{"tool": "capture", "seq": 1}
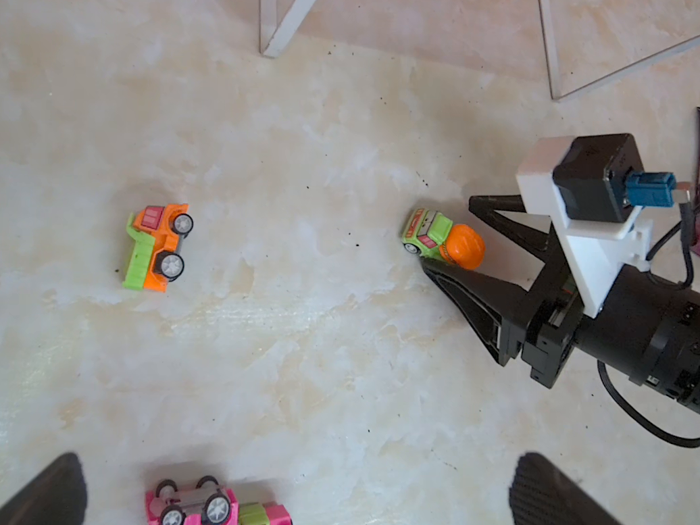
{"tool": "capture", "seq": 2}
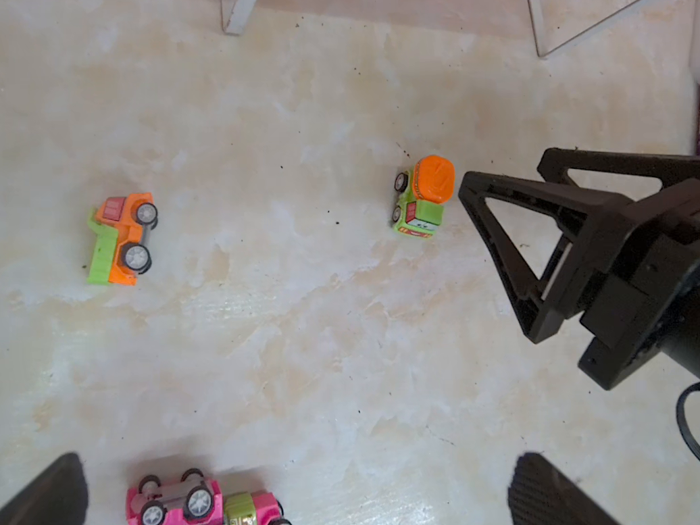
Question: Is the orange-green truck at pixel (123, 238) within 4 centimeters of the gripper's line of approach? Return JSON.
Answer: {"result": false}

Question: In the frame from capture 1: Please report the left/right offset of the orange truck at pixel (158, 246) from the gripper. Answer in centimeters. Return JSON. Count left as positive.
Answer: {"left_cm": 7.5}

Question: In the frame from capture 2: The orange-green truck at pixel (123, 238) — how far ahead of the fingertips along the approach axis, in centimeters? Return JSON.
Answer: {"result_cm": 14.7}

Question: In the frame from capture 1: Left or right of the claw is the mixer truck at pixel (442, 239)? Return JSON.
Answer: {"result": "right"}

